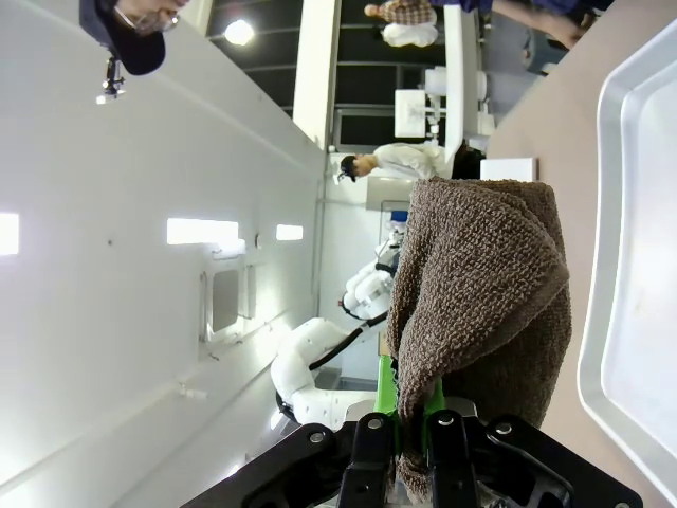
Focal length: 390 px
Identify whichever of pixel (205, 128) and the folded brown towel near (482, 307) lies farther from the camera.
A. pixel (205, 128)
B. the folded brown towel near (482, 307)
A. pixel (205, 128)
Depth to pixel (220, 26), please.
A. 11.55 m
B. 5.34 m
B. 5.34 m
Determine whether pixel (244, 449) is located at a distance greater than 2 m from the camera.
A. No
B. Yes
B. Yes
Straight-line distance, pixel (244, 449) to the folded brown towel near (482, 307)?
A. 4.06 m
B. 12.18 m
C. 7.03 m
A. 4.06 m
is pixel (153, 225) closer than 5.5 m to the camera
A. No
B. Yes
B. Yes
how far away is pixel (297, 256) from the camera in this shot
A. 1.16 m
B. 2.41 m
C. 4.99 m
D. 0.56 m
C. 4.99 m
